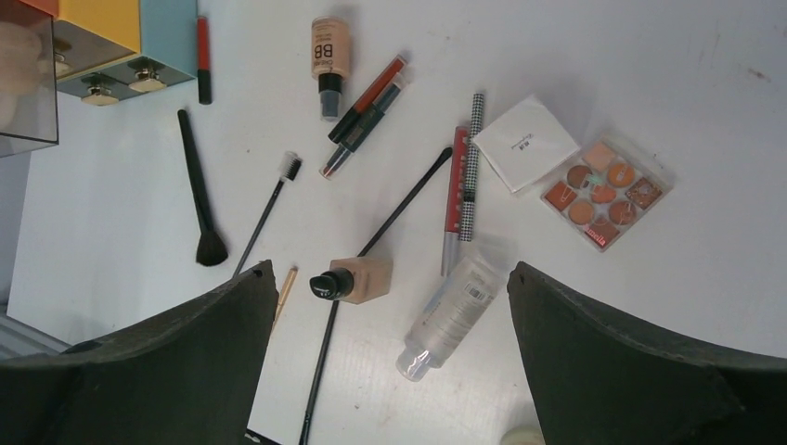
Q: Once the picture is rotated 180 degrees, which would have the larger top-origin y pixel value, the reddish-pan palette or the foundation bottle at column 356, row 280?
A: The reddish-pan palette.
Q: Measuring horizontal pixel position from the image's left edge, is the reddish-pan palette nearer to that edge than the foundation bottle at column 356, row 280?
A: No.
Q: Would it be false to say the reddish-pan palette is to the right of the foundation bottle at column 356, row 280 from the camera's view?
A: No.
Q: If this photo were printed on thin paper and viewed from the front, which side would the small white box at column 525, row 144 be on, left or right?
A: Right.
